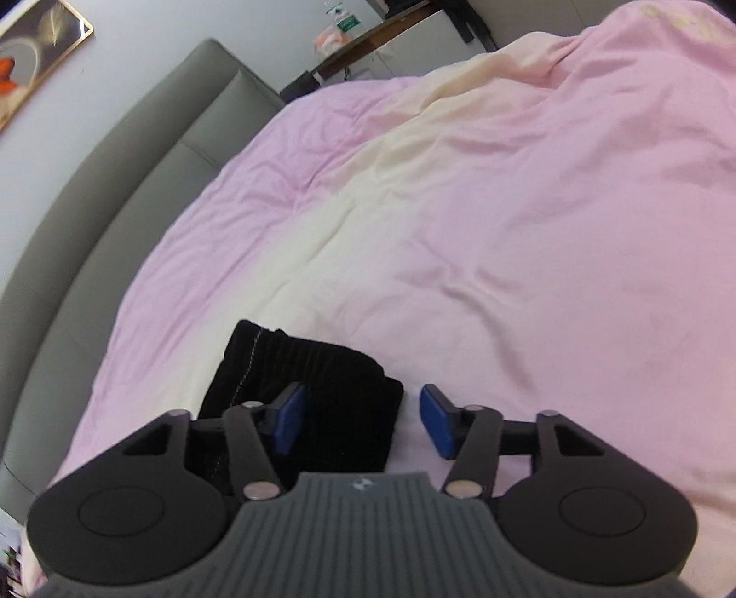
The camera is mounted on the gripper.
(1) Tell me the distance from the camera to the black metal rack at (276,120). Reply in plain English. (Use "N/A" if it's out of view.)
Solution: N/A
(2) Compute the depth of the spot at pixel (646,264) in camera coordinates. Reply in plain English.
Solution: The depth is 12.8 cm.
(3) depth of the grey headboard at (106,193)
Reply in plain English. (Use "N/A" if it's out of view.)
Solution: Around 67.9 cm.
